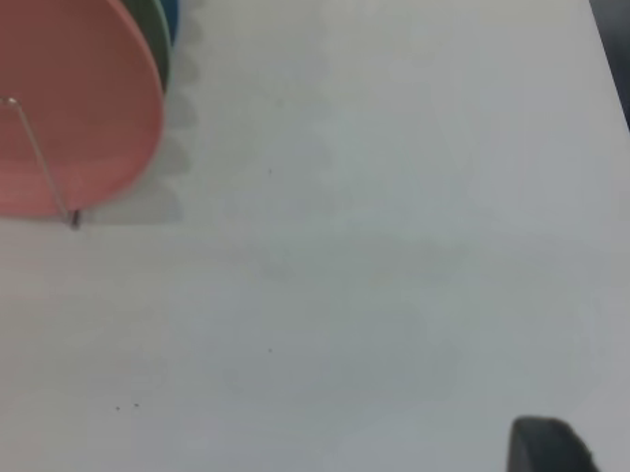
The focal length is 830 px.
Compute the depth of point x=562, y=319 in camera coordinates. 499 millimeters.
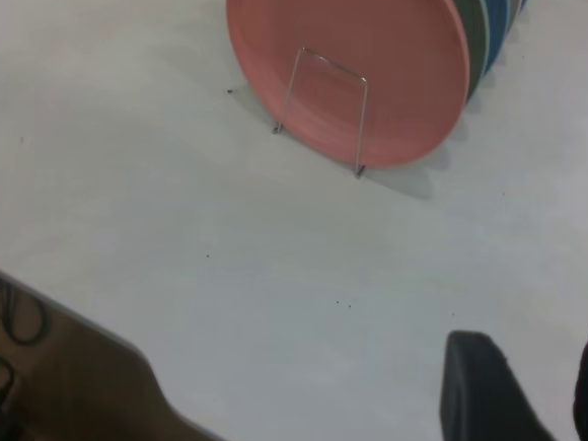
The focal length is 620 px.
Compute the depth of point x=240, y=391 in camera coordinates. 422 millimeters.
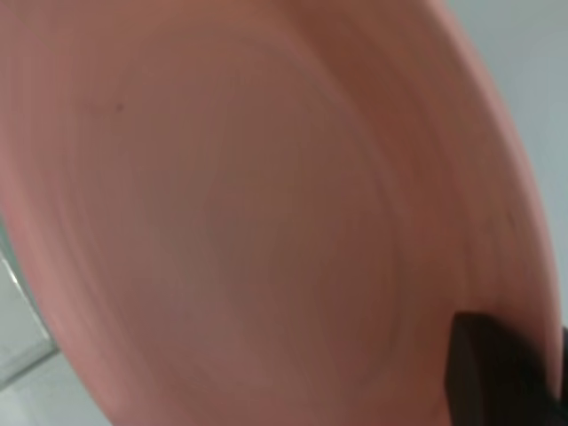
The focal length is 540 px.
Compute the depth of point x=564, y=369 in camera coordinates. 104 millimeters.
